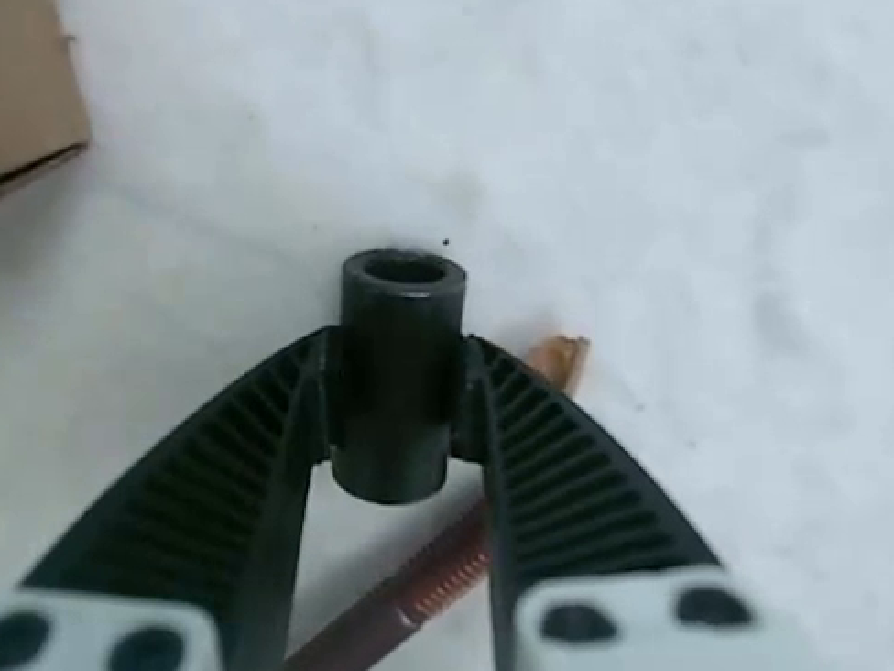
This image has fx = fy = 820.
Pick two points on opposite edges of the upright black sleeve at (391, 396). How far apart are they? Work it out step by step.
True size ≈ 4.2 cm
Endpoints: (378, 502), (411, 251)
Size in the image = √((411 - 378)² + (502 - 251)²) = 253 px
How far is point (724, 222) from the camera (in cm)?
14.8
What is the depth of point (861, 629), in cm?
17.0
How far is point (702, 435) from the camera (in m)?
0.160
